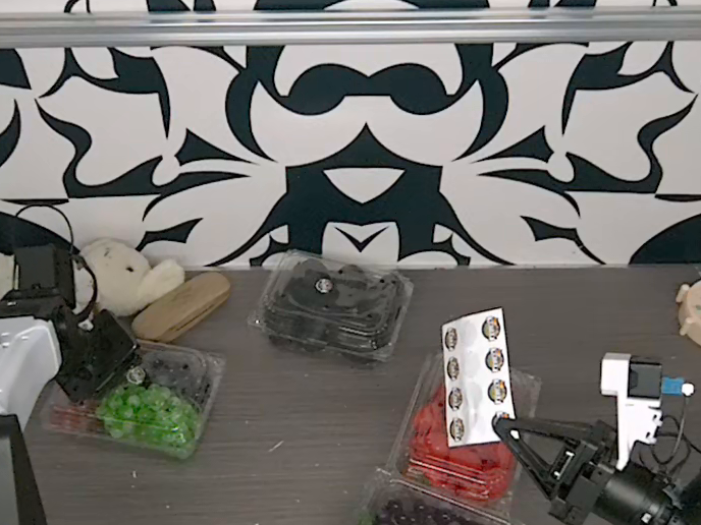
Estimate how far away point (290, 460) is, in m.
1.014
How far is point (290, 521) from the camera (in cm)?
95.8
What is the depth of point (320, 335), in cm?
108.5
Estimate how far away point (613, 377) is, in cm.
62.9
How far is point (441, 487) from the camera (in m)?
0.908
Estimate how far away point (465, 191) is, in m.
1.165
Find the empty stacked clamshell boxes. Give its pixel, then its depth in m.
(314, 296), 1.090 m
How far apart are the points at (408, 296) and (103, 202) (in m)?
0.483
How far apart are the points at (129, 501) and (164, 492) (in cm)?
4.4
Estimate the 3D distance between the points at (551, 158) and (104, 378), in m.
0.702
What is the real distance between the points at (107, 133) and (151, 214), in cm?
14.8
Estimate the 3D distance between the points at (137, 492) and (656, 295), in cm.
82.6
